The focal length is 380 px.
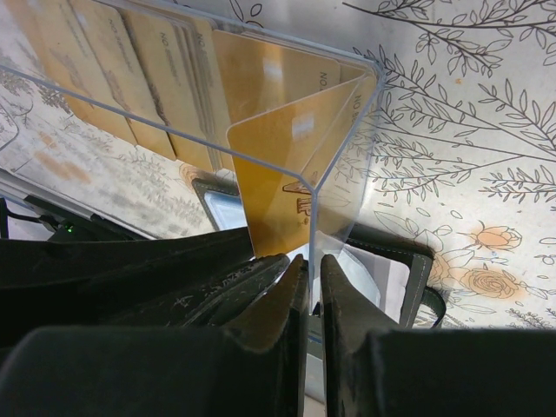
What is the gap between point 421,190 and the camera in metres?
0.165

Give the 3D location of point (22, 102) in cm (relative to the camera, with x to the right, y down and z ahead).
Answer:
(-19.6, -8.2, 31.0)

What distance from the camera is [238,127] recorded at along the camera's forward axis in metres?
0.181

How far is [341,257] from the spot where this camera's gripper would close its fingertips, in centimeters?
6.6

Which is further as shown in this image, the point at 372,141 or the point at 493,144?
the point at 372,141

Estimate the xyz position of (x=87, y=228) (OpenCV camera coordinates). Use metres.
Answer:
(-0.227, 0.025, 0.474)

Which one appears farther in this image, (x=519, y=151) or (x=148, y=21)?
(x=148, y=21)

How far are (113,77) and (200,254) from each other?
4.35 inches

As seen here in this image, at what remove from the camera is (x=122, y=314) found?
0.130 meters

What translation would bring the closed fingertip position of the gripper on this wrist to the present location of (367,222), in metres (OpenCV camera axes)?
(0.035, -0.012, 0.055)

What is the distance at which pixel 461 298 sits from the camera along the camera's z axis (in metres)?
0.211

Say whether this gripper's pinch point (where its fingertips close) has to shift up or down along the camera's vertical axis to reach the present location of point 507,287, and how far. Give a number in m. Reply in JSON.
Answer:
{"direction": "down", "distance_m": 0.022}

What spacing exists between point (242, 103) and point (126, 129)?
121 millimetres

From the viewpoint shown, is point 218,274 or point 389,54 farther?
point 218,274

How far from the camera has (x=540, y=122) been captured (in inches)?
4.51

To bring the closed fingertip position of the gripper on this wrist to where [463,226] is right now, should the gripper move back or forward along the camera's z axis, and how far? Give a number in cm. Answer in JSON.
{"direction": "forward", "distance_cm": 2.0}

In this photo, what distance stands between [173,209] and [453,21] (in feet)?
0.863

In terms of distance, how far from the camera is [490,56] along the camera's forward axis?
0.109 metres

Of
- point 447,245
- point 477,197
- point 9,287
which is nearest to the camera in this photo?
point 9,287

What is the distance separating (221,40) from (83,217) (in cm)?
40.1

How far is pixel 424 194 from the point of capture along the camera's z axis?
0.166 metres

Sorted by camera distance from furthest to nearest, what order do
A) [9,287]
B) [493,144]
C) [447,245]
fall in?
[447,245] → [493,144] → [9,287]

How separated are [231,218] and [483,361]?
0.227 meters

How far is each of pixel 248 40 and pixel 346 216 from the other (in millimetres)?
98

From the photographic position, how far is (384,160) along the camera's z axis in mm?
163

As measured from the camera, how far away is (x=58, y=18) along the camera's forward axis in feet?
0.634

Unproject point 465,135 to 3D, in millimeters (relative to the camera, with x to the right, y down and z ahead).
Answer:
(69, -27, 133)
